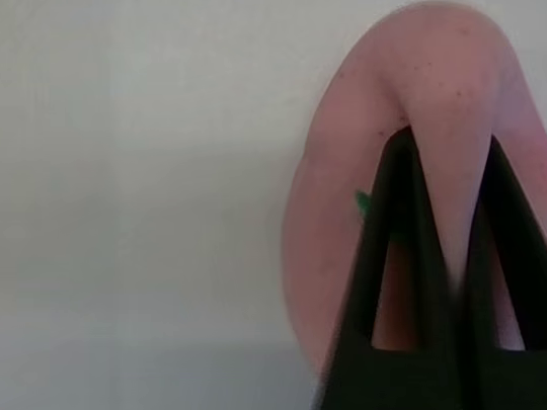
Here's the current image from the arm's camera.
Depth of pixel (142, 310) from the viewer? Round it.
17 cm.
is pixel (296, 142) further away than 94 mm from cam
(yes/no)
Yes.
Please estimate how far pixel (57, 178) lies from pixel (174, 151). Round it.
3 cm.
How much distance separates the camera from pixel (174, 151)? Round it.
17 cm.
